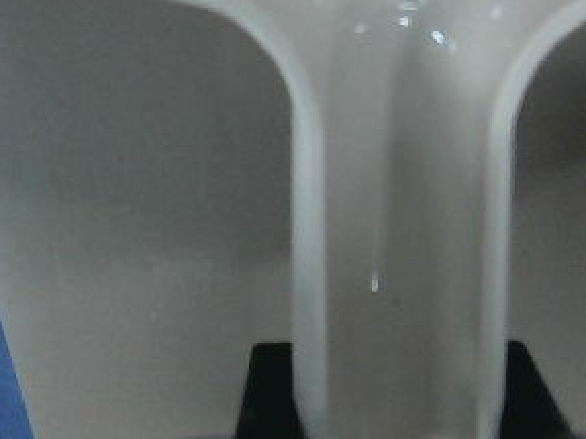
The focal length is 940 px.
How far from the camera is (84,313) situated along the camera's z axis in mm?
247

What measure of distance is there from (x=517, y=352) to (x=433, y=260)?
19 mm

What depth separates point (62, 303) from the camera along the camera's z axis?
24.7 centimetres

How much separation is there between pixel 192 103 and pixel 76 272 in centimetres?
5.4

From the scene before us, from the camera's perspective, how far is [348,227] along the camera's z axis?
0.471 feet

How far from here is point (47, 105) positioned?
0.24 metres

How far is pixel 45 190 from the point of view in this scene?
0.792 feet

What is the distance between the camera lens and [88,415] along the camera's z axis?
253mm

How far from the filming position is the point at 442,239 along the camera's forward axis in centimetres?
14.6

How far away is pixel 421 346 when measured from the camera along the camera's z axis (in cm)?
14.6

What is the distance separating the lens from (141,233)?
0.792 feet

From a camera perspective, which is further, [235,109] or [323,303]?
[235,109]

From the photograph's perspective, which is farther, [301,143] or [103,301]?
[103,301]

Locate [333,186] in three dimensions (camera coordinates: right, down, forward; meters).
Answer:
(0.006, -0.005, 0.143)

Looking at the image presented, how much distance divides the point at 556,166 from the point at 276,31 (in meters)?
0.11

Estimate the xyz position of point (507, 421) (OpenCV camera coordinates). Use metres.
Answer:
(0.030, 0.028, 0.133)

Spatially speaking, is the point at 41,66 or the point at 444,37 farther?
the point at 41,66

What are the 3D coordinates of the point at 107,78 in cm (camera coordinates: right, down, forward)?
(-4.6, -3.5, 23.4)

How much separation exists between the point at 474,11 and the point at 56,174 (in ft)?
0.43
